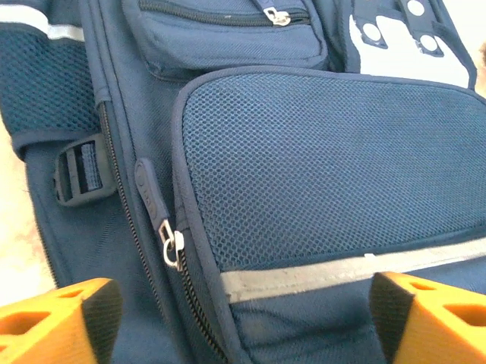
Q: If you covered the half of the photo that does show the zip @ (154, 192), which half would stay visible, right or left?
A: right
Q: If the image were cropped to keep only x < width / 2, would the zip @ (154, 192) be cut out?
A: no
